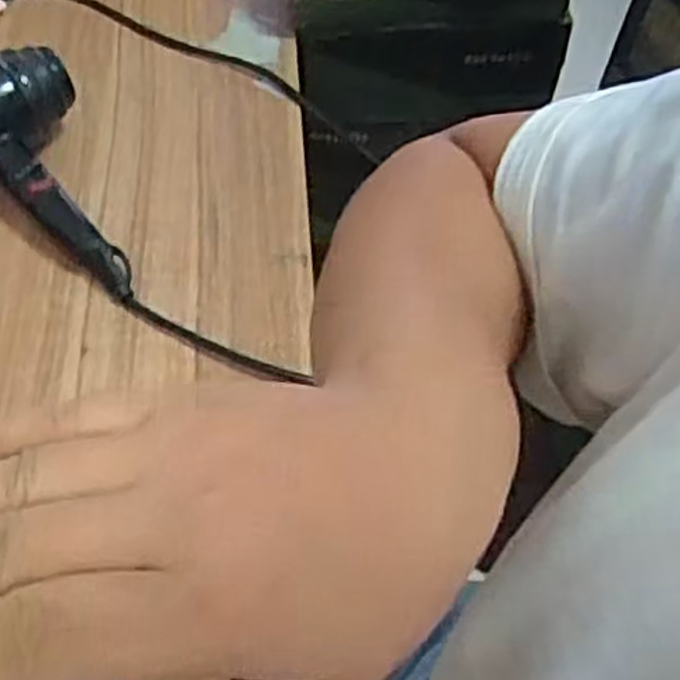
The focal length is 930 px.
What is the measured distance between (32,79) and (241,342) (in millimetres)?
287

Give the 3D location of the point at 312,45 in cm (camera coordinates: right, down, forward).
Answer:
(-2.9, -29.2, 91.2)

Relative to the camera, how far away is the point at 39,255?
0.700 m

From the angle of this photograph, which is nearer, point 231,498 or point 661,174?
point 231,498

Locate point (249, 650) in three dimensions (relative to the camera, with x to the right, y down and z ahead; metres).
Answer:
(-0.019, 0.063, 0.191)

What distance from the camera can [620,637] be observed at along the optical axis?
0.251 meters

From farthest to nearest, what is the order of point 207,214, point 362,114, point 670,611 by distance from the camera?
1. point 362,114
2. point 207,214
3. point 670,611

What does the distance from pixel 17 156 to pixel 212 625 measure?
607mm

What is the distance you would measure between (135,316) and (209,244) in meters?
0.096

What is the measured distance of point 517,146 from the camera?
0.358 meters

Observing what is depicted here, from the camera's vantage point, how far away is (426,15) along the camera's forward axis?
2.927 feet

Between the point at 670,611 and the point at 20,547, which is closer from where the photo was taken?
the point at 20,547

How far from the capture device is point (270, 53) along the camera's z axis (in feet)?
2.849

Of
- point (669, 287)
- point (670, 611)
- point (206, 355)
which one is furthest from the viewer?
point (206, 355)

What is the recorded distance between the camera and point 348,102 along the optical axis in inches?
38.84

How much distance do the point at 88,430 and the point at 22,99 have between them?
591mm

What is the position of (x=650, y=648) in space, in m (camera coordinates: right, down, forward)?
(0.074, 0.075, 0.243)

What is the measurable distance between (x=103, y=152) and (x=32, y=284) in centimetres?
14.8

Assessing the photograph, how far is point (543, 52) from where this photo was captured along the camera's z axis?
95.9cm

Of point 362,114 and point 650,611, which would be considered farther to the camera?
point 362,114

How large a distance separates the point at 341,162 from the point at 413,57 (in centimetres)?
15.2

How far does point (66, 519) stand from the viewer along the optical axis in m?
0.194

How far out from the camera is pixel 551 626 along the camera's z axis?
0.265 m
